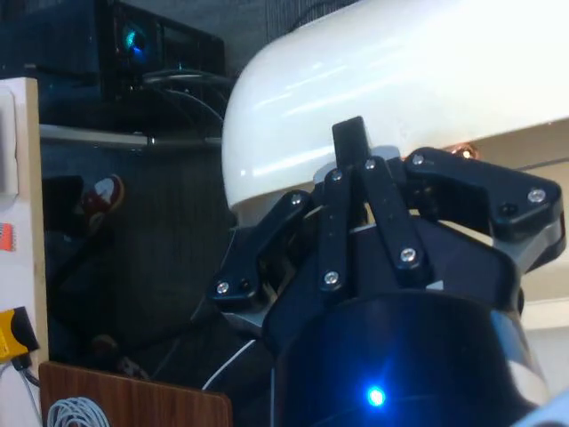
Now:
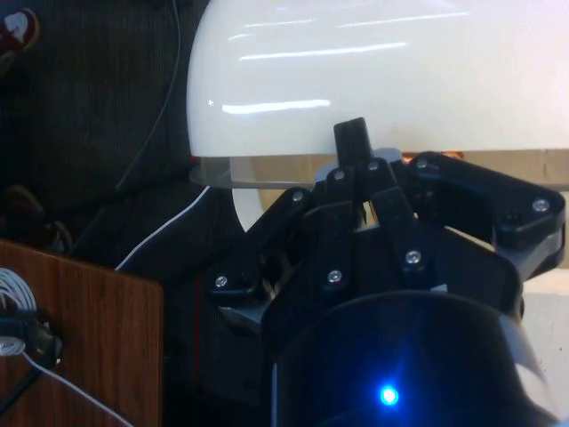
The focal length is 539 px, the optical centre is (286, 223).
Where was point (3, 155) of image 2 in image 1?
[91, 308]
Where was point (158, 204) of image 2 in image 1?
[233, 339]
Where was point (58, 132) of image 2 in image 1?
[140, 280]
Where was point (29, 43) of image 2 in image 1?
[116, 203]
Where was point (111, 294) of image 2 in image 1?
[181, 411]
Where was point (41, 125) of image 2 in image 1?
[125, 276]
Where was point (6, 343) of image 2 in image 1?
out of view
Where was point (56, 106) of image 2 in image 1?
[138, 256]
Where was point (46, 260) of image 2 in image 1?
[120, 383]
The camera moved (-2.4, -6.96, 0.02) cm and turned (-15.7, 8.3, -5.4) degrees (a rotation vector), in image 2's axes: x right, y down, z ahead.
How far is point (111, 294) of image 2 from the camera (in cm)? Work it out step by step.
Same point in image 1: (181, 411)
Lens distortion: small
Corrected for the turn = (181, 411) rotated by (15.7, -8.3, 5.4) degrees = (94, 246)
Parallax in y = 246 - 294 = -48 px
Pixels from centre = 246 - 223 = 23 px
Depth = (focal length * move down - pixels from centre * move ahead) / parallax = (539 * (-6.96) - 23 * 0.02) / (-48) = (-3751.44 - 0.46) / (-48) = -3751.9 / (-48) = 78.2 cm
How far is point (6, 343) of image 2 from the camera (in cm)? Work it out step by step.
Same point in image 1: out of view, so can't triangulate
Estimated depth ~ 85.0 cm
